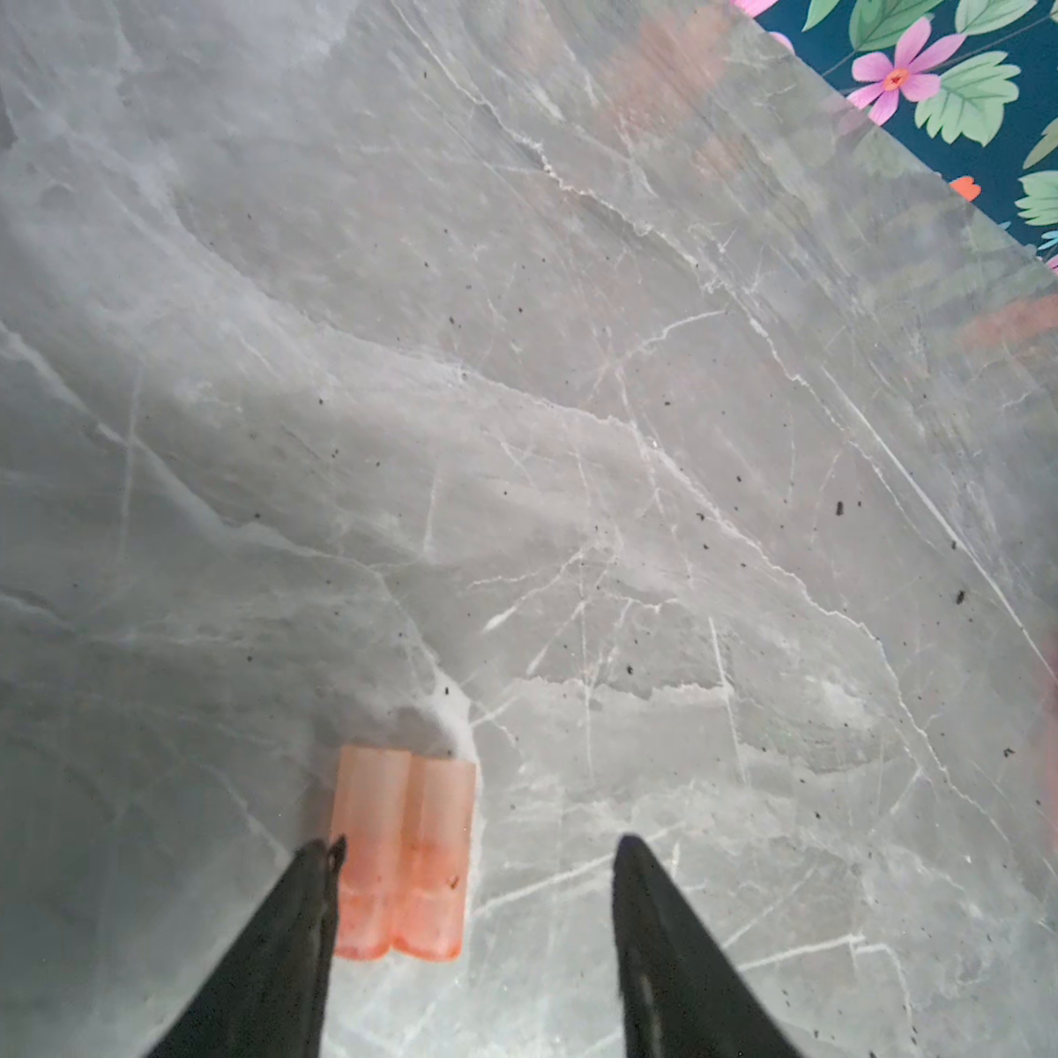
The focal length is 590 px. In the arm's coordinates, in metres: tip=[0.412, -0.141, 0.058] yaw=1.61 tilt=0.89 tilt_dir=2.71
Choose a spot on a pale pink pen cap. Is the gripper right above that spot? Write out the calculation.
Pale pink pen cap: at (444, 780)
Going straight down, the gripper lands at: (396, 847)
Offset right in the picture ≈ 0.010 m
Offset up in the picture ≈ 0.012 m
Picture right, in the arm's axes = (cos(yaw), sin(yaw)) = (cos(1.61), sin(1.61)) = (-0.039, 0.999)
Picture up, in the arm's axes = (-sin(yaw), cos(yaw)) = (-0.999, -0.039)
Move = offset right * picture right + offset up * picture up = 0.010 * (-0.039, 0.999) + 0.012 * (-0.999, -0.039) = (-0.012, 0.010) m
New position = tip + move = (0.412, -0.141) + (-0.012, 0.010) = (0.400, -0.131) m
Distance to move = sqrt((-0.012)^2 + 0.010^2) = 0.016 m
Lined up (within 0.02 m)? 0.016 < 0.02, so yes
